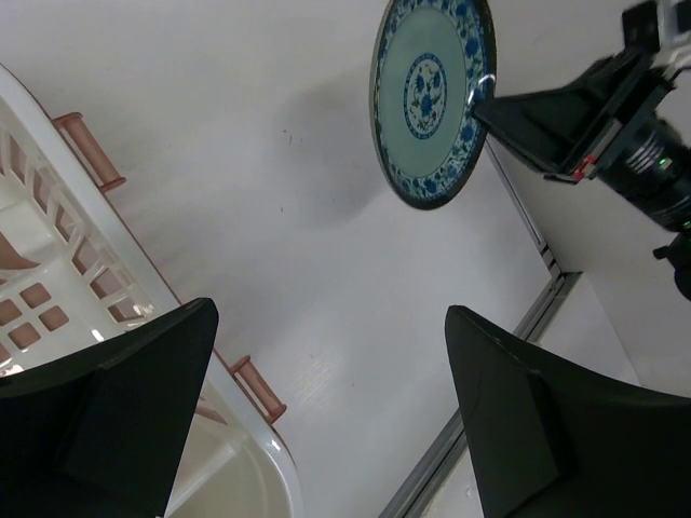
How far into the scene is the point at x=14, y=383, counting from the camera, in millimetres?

Approx. 74 millimetres.

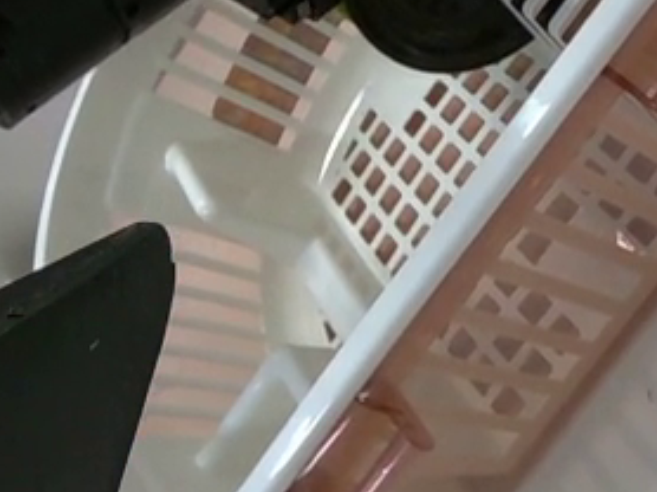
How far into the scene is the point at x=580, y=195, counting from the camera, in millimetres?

Approx. 317 millimetres.

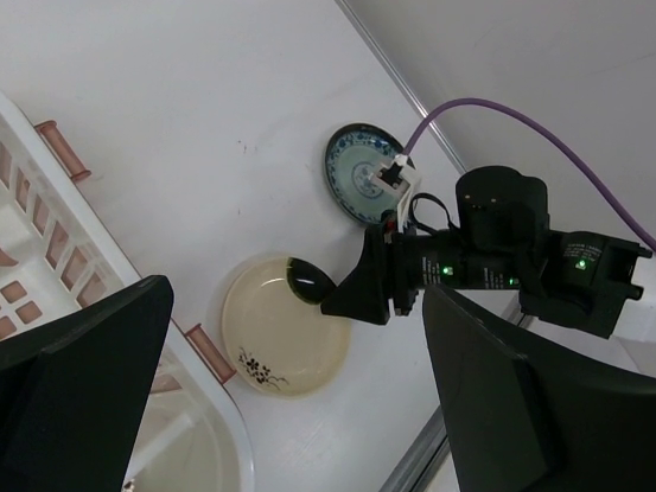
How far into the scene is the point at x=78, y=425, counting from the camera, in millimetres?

Approx. 93 millimetres.

